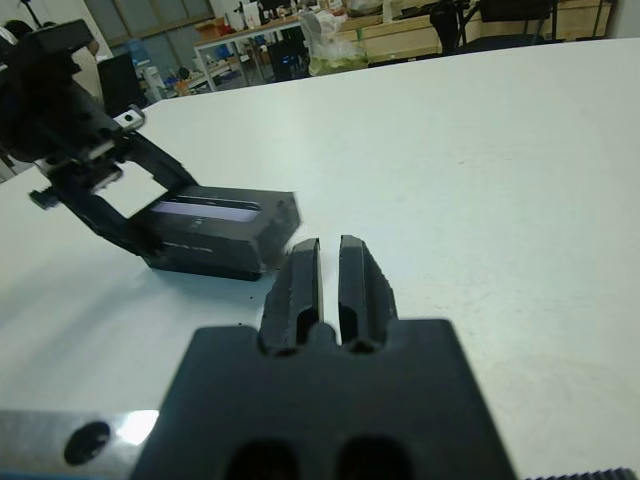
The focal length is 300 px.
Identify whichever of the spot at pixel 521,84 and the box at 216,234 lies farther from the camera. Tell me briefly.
The spot at pixel 521,84, I'd say.

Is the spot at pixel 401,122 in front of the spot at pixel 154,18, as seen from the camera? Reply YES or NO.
YES

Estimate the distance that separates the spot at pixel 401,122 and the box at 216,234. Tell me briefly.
approx 28.1 cm

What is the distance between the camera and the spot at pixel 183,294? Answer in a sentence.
The camera is 21.5 cm from the spot at pixel 183,294.

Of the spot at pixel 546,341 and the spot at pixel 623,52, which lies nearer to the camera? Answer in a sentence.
The spot at pixel 546,341 is closer.

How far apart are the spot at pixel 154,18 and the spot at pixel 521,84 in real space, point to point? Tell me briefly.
~512.2 cm

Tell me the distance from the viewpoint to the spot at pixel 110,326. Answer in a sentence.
That's 20.7 cm.

